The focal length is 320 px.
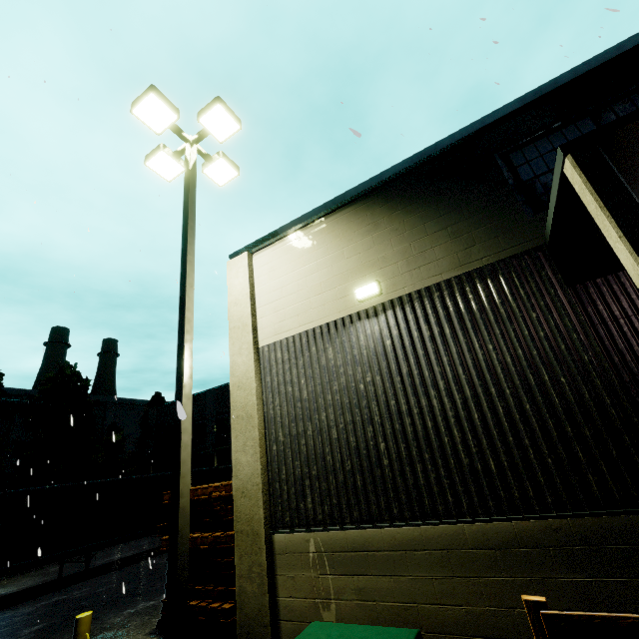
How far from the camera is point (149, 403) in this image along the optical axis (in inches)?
1355

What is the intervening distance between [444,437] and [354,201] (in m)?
4.94

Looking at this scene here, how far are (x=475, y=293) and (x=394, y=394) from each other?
208 cm

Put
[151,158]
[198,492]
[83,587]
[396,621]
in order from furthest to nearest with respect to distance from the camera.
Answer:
1. [83,587]
2. [151,158]
3. [198,492]
4. [396,621]

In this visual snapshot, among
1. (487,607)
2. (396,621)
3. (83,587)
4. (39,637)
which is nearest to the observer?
(487,607)

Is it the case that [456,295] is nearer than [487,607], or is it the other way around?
[487,607]

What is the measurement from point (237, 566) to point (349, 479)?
2.59 m

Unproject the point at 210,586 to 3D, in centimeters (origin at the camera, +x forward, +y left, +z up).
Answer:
(611, 209, -511)

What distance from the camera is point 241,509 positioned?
586 centimetres

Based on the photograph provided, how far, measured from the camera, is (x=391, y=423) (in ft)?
16.9

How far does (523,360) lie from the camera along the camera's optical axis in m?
4.49

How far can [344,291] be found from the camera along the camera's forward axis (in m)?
6.34

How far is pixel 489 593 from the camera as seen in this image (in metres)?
3.96

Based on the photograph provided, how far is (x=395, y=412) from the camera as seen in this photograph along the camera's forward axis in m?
5.16

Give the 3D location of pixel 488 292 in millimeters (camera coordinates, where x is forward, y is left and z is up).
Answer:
(4988, -2642, 429)

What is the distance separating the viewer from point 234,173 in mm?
8070

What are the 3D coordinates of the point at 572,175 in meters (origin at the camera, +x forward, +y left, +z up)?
(3.16, -2.50, 1.43)

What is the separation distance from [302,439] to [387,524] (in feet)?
6.37

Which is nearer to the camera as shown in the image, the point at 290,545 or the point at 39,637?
the point at 290,545

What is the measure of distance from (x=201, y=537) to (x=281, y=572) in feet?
6.59

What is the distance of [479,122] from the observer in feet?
18.9

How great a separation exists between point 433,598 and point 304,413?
3174 mm

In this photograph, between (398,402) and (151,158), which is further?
(151,158)
